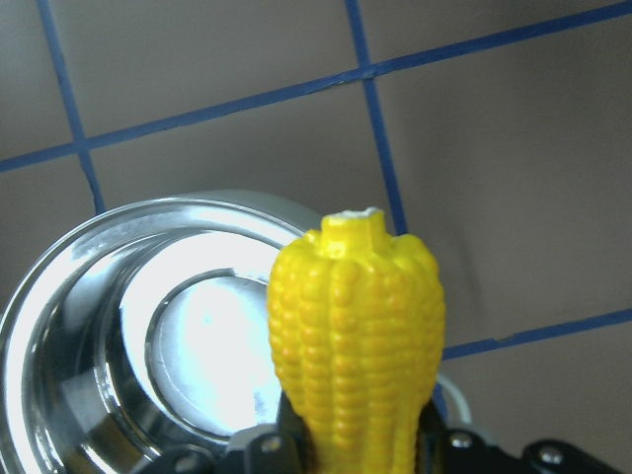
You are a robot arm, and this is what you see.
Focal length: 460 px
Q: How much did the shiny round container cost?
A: The photo can't show its price.
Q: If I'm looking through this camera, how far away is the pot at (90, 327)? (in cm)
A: 31
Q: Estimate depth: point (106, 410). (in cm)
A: 32
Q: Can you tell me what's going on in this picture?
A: A dark gripper at the bottom edge appears to be holding a bumpy yellow object that looks like a toy corn cob. Behind it is a shiny, round metal container, resting on a brownish-grey tiled surface with blue lines between the tiles.
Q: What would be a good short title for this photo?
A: Yellow Corn Beside a Metal Pot
